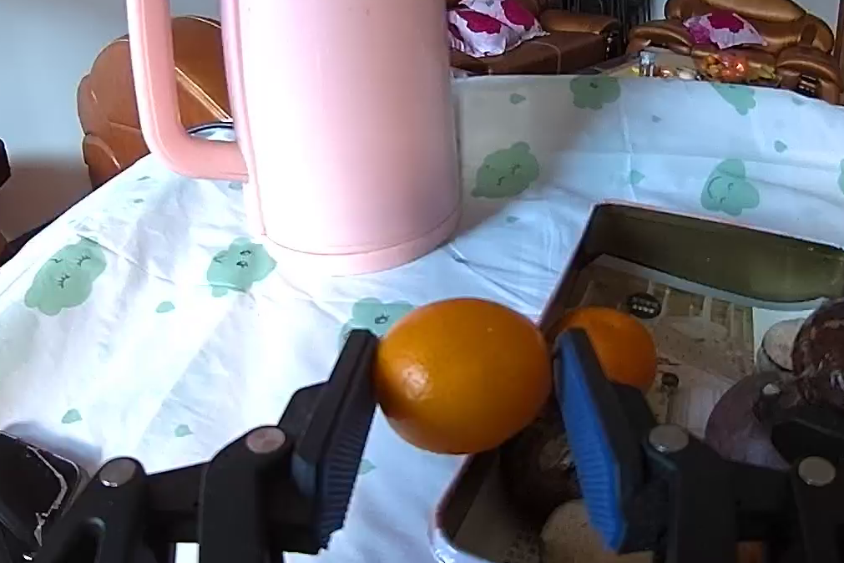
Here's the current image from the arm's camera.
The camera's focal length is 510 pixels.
Q1. The orange at (465, 367) — how wide is it in reality? Round it.
A1. 4 cm

